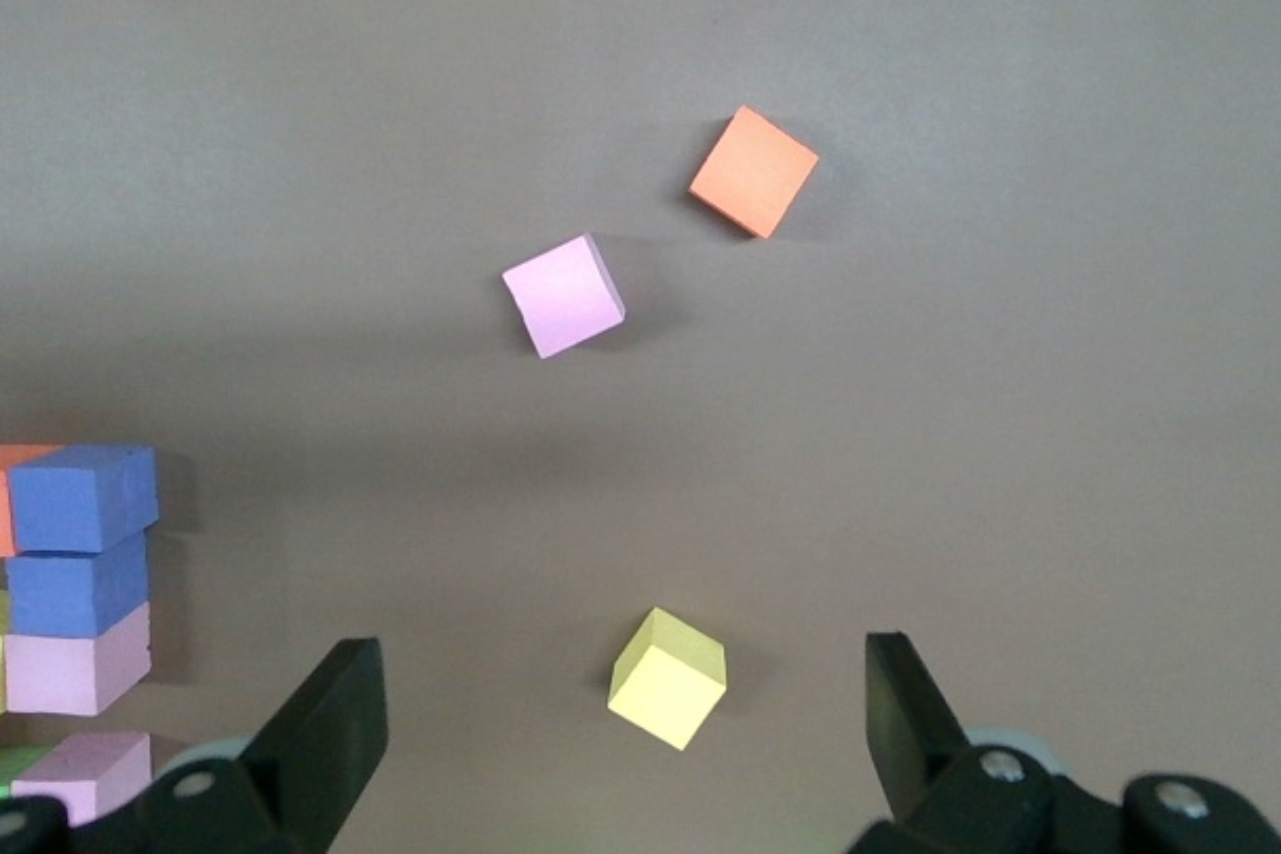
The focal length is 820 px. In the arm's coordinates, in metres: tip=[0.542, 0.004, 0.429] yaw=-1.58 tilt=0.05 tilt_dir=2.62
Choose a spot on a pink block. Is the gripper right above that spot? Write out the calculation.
Pink block: at (564, 294)
Where the gripper would land: (673, 339)
Gap right in the picture ≈ -0.068 m
Gap up in the picture ≈ 0.039 m
Picture right, in the arm's axes = (cos(yaw), sin(yaw)) = (cos(-1.58), sin(-1.58)) = (-0.009, -1.000)
Picture up, in the arm's axes = (-sin(yaw), cos(yaw)) = (1.000, -0.009)
Move = gap right × picture right + gap up × picture up = -0.068 × (-0.009, -1.000) + 0.039 × (1.000, -0.009) = (0.040, 0.068) m
Target = tip + move = (0.542, 0.004) + (0.040, 0.068) = (0.582, 0.072) m
Length of the move = √(0.040² + 0.068²) = 0.079 m
Lined up (within 0.02 m)? 0.079 ≥ 0.02, so no
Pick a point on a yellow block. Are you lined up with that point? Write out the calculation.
Yellow block: at (667, 684)
Where the gripper would land: (673, 339)
Gap right in the picture ≈ -0.005 m
Gap up in the picture ≈ -0.238 m
Picture right, in the arm's axes = (cos(yaw), sin(yaw)) = (cos(-1.58), sin(-1.58)) = (-0.009, -1.000)
Picture up, in the arm's axes = (-sin(yaw), cos(yaw)) = (1.000, -0.009)
Move = gap right × picture right + gap up × picture up = -0.005 × (-0.009, -1.000) + (-0.238) × (1.000, -0.009) = (-0.238, 0.007) m
Target = tip + move = (0.542, 0.004) + (-0.238, 0.007) = (0.304, 0.011) m
Length of the move = √((-0.238)² + 0.007²) = 0.238 m
Lined up (within 0.02 m)? 0.238 ≥ 0.02, so no
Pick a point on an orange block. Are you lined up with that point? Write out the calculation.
Orange block: at (752, 173)
Where the gripper would land: (673, 339)
Gap right in the picture ≈ 0.052 m
Gap up in the picture ≈ 0.114 m
Picture right, in the arm's axes = (cos(yaw), sin(yaw)) = (cos(-1.58), sin(-1.58)) = (-0.009, -1.000)
Picture up, in the arm's axes = (-sin(yaw), cos(yaw)) = (1.000, -0.009)
Move = gap right × picture right + gap up × picture up = 0.052 × (-0.009, -1.000) + 0.114 × (1.000, -0.009) = (0.114, -0.053) m
Target = tip + move = (0.542, 0.004) + (0.114, -0.053) = (0.656, -0.049) m
Length of the move = √(0.114² + (-0.053)²) = 0.126 m
Lined up (within 0.02 m)? 0.126 ≥ 0.02, so no
